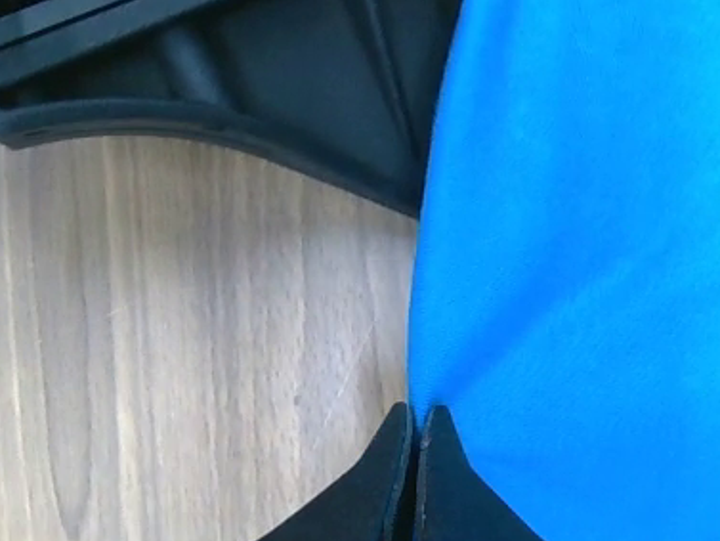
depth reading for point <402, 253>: 21 cm
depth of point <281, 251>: 21 cm
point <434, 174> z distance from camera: 18 cm
